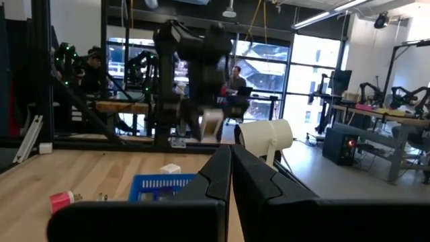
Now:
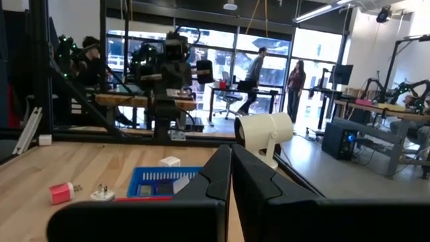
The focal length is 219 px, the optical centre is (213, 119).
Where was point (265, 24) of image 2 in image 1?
[264, 31]
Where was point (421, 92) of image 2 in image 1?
[421, 97]
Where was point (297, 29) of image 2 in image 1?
[295, 35]
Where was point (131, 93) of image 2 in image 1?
[131, 100]
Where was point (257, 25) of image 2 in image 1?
[256, 31]
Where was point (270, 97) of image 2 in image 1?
[270, 102]
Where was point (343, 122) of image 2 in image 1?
[343, 127]
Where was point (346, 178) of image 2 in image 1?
[347, 184]
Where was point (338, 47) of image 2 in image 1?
[337, 52]
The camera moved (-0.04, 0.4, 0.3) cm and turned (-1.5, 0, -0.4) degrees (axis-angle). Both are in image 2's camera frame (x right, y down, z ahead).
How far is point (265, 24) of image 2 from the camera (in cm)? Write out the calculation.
Match in image 1: (264, 31)
Lens distortion: small
With the camera's turn undone = (264, 31) rotated by (1.5, 0, 0.4) degrees = (265, 25)
Shift in y = 25 - 24 = 1 px, too small to triangulate
Estimated depth ≈ 425.7 cm
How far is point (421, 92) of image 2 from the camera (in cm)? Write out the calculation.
Match in image 1: (421, 97)
Lens distortion: small
With the camera's turn undone = (421, 97) rotated by (1.5, 0, 0.4) degrees = (422, 93)
Shift in x = 422 - 421 = 1 px, too small to triangulate
Estimated depth ≈ 286.0 cm
